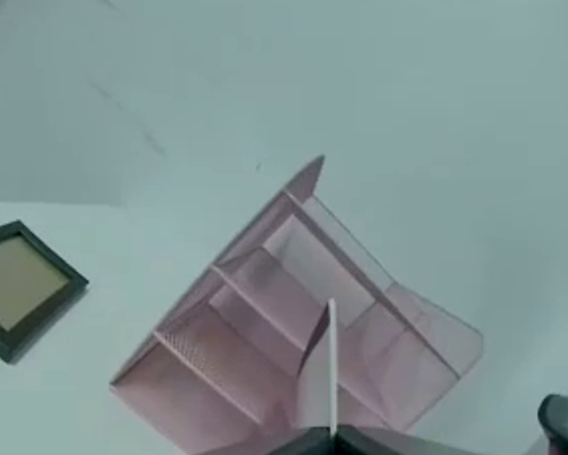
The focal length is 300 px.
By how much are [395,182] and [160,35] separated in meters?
0.587

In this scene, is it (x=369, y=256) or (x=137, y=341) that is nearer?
(x=137, y=341)

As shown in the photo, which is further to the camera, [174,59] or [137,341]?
[174,59]

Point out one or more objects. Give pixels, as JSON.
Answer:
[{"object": "notebook", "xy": [331, 363]}, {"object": "organizer", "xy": [272, 335]}]

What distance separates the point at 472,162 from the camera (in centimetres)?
58.2

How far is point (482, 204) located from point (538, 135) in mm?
246

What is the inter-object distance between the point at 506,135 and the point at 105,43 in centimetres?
91.2

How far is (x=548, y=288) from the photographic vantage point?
568 millimetres

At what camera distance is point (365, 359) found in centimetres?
38.5

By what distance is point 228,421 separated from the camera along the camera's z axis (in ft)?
0.969

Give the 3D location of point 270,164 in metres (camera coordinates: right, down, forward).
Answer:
(-0.026, -0.123, 0.598)

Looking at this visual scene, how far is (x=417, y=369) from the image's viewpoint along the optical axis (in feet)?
0.883

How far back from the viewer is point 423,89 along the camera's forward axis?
588 mm

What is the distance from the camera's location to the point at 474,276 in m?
0.577

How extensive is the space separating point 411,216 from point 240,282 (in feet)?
1.486

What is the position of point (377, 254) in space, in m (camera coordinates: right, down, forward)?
(0.186, 0.051, 0.586)

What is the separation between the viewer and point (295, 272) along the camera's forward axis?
22.05 inches
